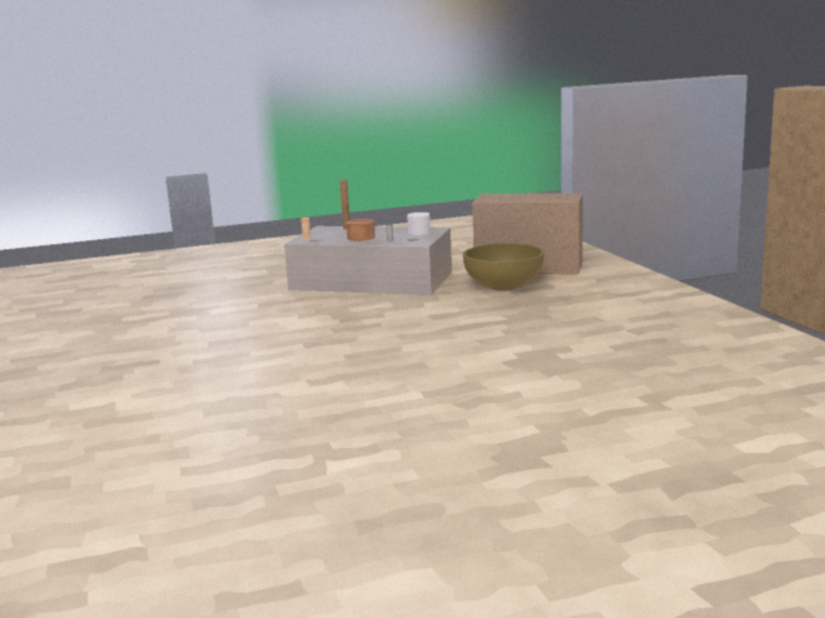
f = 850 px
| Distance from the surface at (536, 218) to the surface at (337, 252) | 23.5 cm |
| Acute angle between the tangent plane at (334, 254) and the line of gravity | 0 deg |
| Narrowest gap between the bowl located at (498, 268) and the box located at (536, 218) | 1.2 cm |
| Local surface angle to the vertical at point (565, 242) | 0 deg |
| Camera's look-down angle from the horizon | 17 deg |
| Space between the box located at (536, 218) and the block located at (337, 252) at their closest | 2.7 cm |
